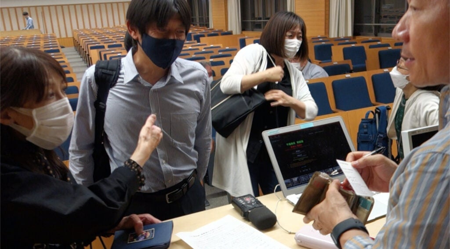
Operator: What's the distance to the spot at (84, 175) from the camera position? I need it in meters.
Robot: roughly 1.592 m
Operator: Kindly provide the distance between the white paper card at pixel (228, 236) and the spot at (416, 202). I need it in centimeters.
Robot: roughly 61.4 cm
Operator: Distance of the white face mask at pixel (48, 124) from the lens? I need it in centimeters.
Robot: roughly 122.2 cm
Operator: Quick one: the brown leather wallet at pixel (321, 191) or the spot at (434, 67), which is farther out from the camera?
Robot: the brown leather wallet at pixel (321, 191)
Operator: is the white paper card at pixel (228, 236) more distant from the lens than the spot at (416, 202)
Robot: yes
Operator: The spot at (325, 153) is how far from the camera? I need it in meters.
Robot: roughly 1.659 m
